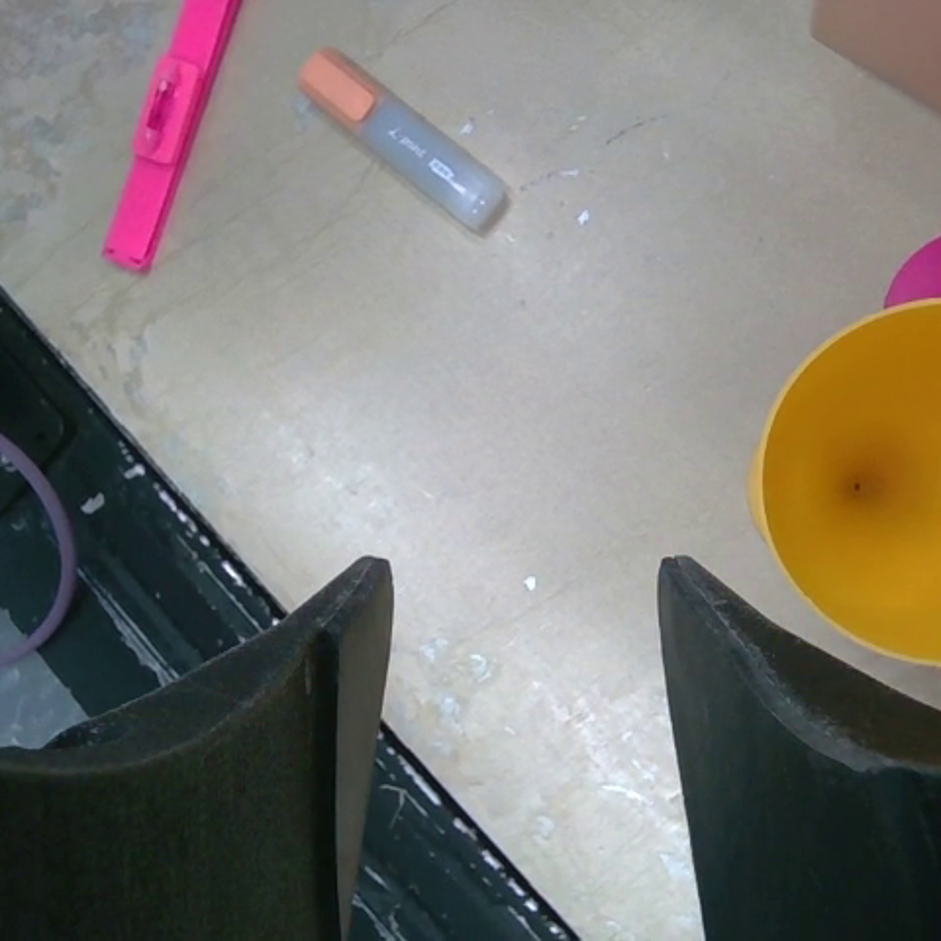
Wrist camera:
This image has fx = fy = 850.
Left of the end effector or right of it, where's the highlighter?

left

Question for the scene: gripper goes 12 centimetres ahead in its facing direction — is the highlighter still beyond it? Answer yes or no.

Yes

